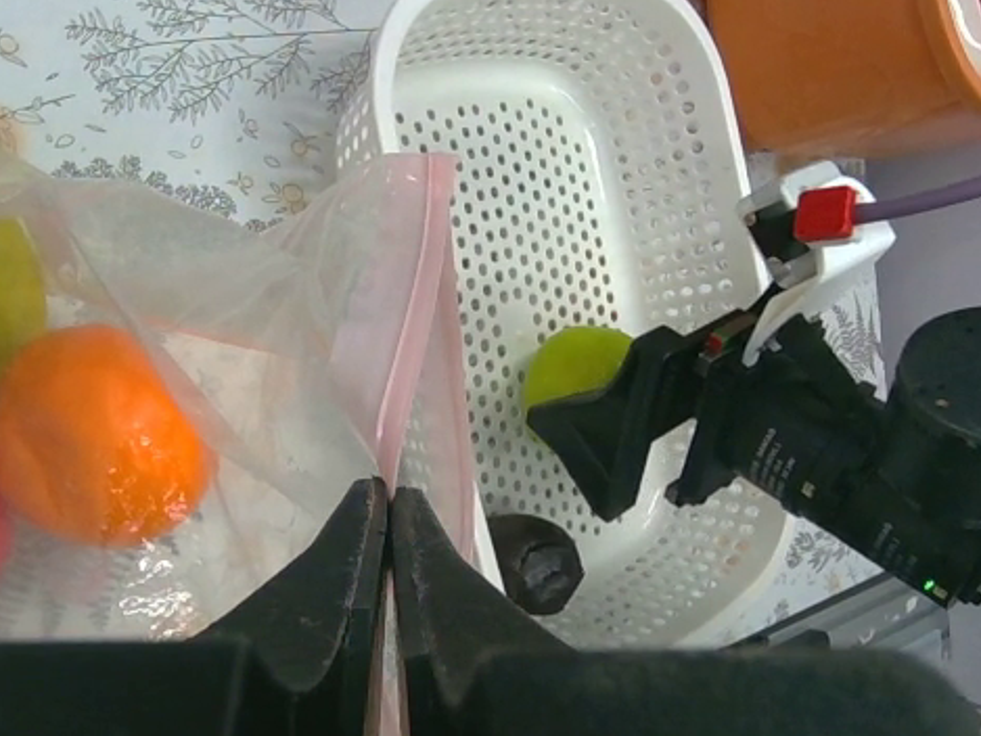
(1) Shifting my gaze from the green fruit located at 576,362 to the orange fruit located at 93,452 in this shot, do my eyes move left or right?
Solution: left
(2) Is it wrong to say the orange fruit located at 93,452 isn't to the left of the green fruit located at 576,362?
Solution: yes
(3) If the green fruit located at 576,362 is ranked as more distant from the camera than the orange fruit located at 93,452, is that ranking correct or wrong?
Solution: correct
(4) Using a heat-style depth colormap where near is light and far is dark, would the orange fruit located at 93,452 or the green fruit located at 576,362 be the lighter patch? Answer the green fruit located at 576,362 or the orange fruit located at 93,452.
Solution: the orange fruit
